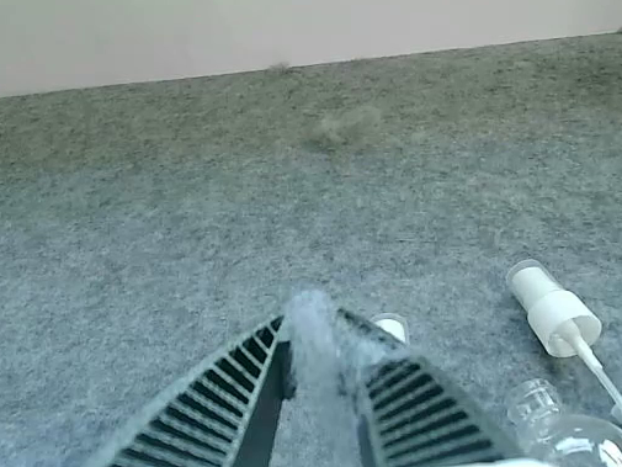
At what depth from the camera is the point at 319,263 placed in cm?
27.7

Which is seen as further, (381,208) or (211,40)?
(211,40)

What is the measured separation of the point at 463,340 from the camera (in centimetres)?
23.5

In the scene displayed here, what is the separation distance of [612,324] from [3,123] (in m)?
0.417

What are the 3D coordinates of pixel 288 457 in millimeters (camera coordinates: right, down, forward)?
(-8, 83, 205)

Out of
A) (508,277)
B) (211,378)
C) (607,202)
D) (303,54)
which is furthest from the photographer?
(303,54)

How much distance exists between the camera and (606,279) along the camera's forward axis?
0.251 meters

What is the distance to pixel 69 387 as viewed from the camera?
238 mm

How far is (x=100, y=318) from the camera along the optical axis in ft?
0.871

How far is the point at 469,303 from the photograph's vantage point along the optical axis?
0.249 metres

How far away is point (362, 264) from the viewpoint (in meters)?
0.274

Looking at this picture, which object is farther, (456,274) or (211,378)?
(456,274)

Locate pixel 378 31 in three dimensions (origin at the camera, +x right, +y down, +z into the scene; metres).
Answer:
(0.051, -0.152, 0.422)

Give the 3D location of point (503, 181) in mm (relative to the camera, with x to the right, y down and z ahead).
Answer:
(106, -29, 309)

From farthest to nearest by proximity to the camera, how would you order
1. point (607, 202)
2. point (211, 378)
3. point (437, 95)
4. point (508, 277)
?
1. point (437, 95)
2. point (607, 202)
3. point (508, 277)
4. point (211, 378)

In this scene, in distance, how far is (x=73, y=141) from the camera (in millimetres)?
389

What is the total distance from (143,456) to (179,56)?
39.3cm

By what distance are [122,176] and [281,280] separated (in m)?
0.144

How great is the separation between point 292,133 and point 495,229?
0.151m

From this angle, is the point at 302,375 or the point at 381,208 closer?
the point at 302,375

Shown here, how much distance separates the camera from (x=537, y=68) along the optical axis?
0.395 m

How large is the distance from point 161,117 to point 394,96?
0.544 ft

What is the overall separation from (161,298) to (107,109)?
20.8 cm
